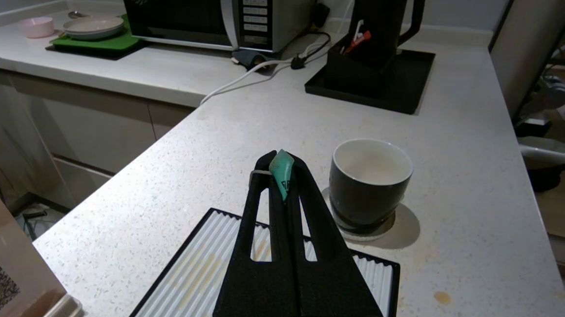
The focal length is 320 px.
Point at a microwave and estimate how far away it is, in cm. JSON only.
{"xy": [225, 25], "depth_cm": 83.2}
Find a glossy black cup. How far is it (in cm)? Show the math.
Location: (372, 165)
Edge pixels: (361, 234), (376, 140)
Span in the image = √((376 - 361)² + (234 - 140)²) = 95 px
True span ≈ 12.1 cm
Depth = focal length · true span / span in the image = 320 · 12.1 / 95 = 40.8 cm
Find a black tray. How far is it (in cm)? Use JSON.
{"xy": [399, 99], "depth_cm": 68.1}
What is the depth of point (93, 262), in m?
0.383
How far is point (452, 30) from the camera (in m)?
0.958
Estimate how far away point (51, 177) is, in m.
1.394
